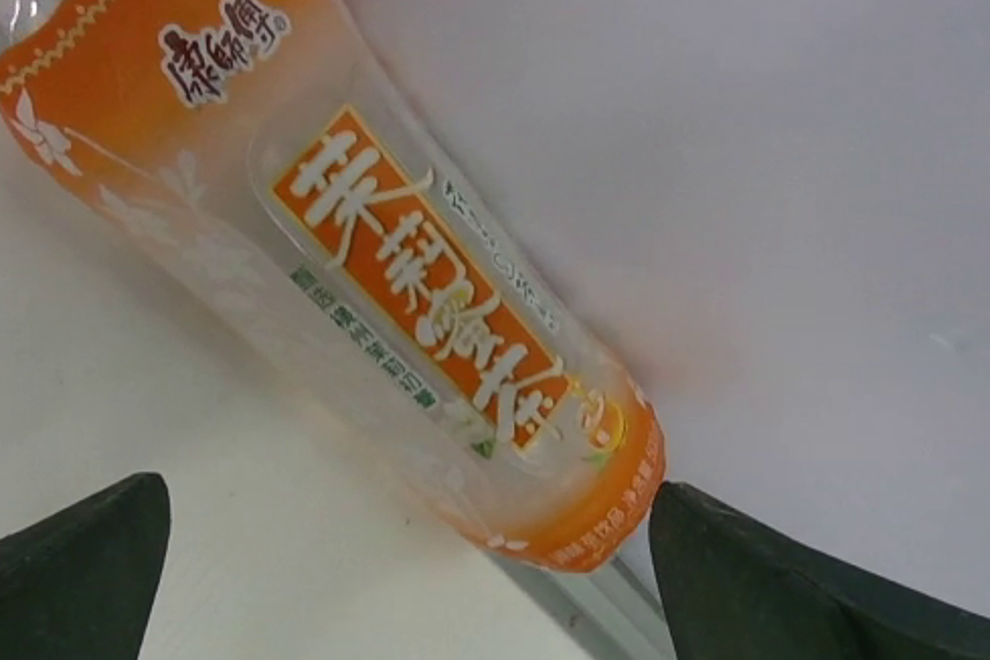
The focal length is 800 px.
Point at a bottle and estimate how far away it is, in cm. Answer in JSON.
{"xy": [177, 61], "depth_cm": 12.7}
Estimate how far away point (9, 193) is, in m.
0.16
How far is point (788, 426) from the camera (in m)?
0.19
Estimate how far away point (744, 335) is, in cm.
17.4
